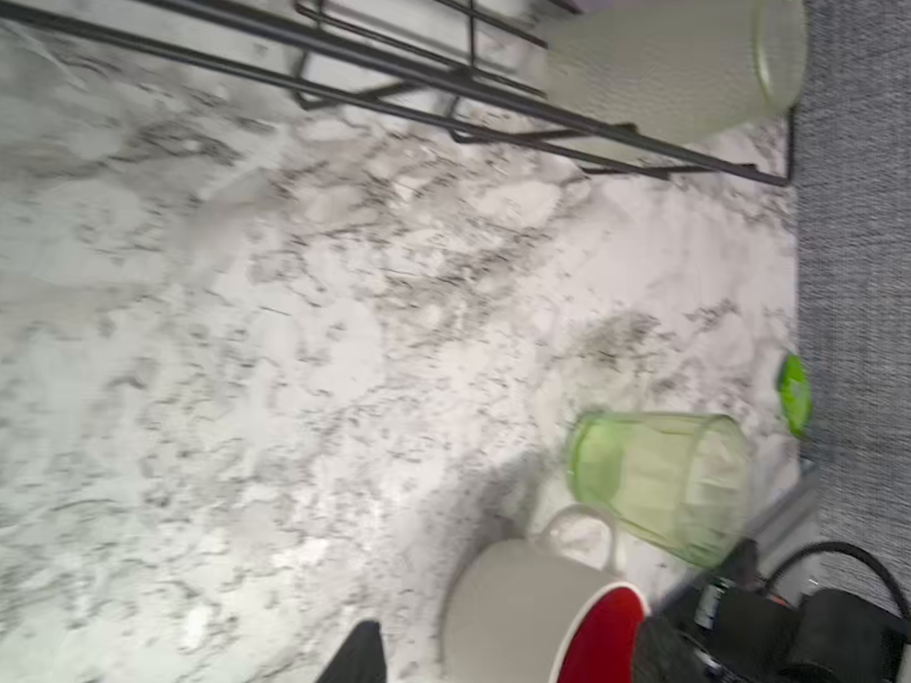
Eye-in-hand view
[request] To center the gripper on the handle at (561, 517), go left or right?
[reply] Right.
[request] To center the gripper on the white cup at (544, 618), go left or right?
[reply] Right.
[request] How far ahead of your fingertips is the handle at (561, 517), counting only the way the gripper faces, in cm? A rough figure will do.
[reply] 18 cm in the pointing direction.
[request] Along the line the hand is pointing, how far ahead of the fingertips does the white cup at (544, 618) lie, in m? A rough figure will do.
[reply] Looks like 0.11 m.
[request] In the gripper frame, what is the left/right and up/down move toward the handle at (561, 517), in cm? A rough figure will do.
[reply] To line the gripper up with the handle at (561, 517) in its own frame, it should move 4 cm to the right and 15 cm down.
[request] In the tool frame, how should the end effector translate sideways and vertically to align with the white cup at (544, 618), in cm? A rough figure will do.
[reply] Move the gripper 2 cm to the right and 14 cm down.
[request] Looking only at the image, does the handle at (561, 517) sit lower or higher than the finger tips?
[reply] The handle at (561, 517) is higher in the image.
